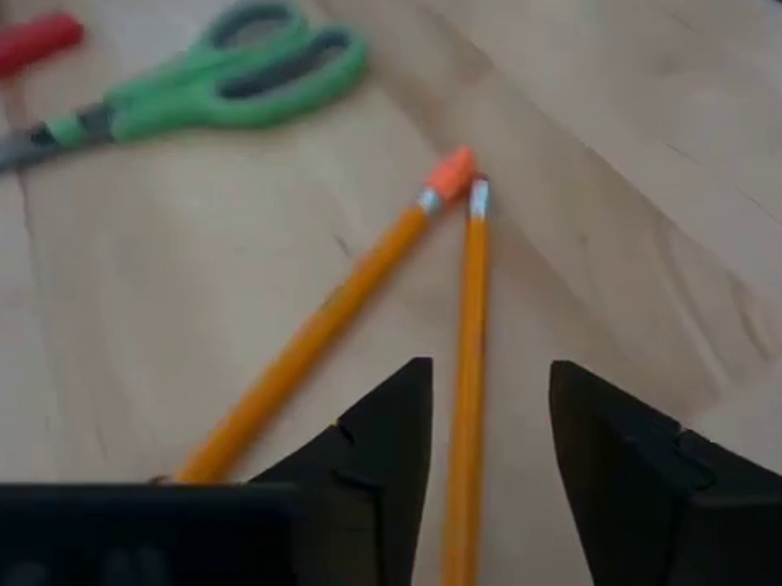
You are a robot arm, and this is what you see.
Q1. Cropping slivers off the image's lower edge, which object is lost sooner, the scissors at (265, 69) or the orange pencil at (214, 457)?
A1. The orange pencil.

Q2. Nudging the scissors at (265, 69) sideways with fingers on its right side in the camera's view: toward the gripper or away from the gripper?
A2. Away from the gripper.

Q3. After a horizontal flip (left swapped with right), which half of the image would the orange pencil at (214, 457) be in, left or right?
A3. Right.

